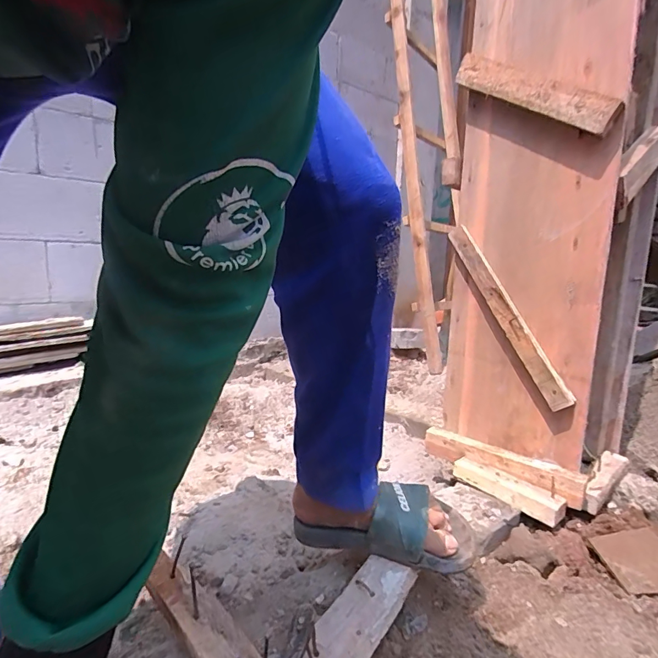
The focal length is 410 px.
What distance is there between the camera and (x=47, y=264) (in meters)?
1.359

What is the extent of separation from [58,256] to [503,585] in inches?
59.83

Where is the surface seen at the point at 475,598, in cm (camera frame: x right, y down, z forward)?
(21.3, 39.2, 60.1)

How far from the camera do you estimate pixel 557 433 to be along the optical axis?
82.0 centimetres

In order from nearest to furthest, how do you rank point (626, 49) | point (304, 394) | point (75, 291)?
point (304, 394), point (626, 49), point (75, 291)

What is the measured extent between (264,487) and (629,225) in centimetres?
99.9

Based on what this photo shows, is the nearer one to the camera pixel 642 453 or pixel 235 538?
pixel 235 538

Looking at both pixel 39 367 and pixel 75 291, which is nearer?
pixel 39 367

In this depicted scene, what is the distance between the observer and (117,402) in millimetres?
225

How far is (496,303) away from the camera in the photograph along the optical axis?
86.5cm

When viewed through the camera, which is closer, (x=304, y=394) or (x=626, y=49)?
(x=304, y=394)

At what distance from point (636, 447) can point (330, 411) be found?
115.5 cm

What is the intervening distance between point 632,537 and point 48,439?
3.793 ft

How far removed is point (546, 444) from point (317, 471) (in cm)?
55.7

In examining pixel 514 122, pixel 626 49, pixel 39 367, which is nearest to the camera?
pixel 626 49

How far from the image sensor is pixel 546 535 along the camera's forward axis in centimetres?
76.3

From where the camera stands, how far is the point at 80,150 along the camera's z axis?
4.410 ft

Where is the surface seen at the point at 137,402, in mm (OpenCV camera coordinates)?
(-102, 39, 220)

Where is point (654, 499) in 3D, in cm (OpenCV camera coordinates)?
(69.7, 36.5, 88.3)

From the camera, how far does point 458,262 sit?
951 millimetres

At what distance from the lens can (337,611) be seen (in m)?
0.494

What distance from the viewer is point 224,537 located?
0.743 metres

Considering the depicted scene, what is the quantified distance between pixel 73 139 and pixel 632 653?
1.779m
